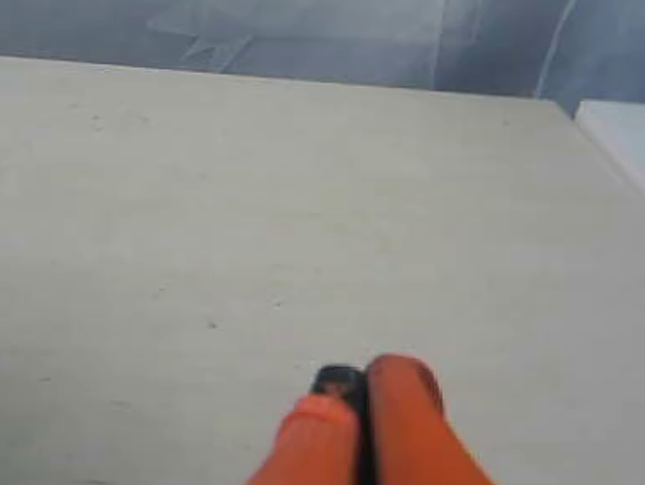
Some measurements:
- foreground pick, pixel [59, 470] vs pixel [576, 178]: pixel [59, 470]
- sensor-to-pixel [613, 389] distance (mm): 412
- pixel [252, 14] z distance from camera (mm): 668
- pixel [161, 139] z-depth (mm): 571
- viewer distance to pixel [352, 411] (mm): 98
